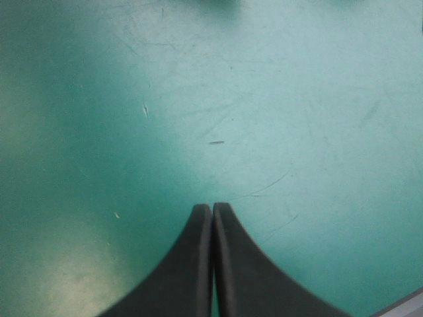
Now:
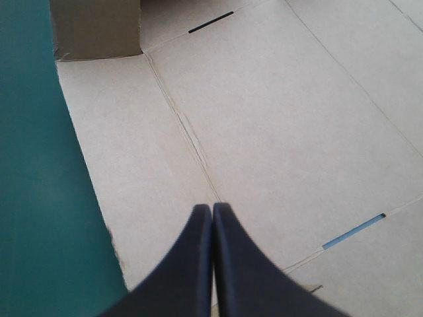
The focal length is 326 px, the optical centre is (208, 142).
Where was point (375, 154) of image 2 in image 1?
[368, 25]
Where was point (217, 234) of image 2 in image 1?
on the gripper
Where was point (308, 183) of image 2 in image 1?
[277, 65]
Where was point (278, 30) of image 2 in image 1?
out of view
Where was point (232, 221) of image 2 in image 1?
on the gripper
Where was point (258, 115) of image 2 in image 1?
out of view
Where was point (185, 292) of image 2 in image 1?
on the gripper
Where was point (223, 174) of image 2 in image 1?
[161, 52]
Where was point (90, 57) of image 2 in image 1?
out of view
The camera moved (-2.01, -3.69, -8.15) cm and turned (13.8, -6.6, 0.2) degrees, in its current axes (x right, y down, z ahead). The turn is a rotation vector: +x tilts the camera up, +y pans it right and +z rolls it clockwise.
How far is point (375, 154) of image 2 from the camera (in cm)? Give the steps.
In image 1: (368, 25)
Lens distortion: small
Without the rotation = (368, 25) rotated by (-13.8, 6.6, -0.2) degrees = (407, 103)
Disparity in y = 103 − 154 = -51 px
Pixels from centre = 103 − 142 = -39 px
Depth = (focal length × move down − pixels from centre × move ahead) ÷ disparity = (326 × (-3.69) − (-39) × (-8.15)) ÷ (-51) = (-1202.94 − 317.85) ÷ (-51) = -1520.79 ÷ (-51) = 29.8 cm
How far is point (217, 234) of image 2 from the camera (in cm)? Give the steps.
In image 1: it moves with the camera, so can't triangulate
Depth ≈ 9.3 cm
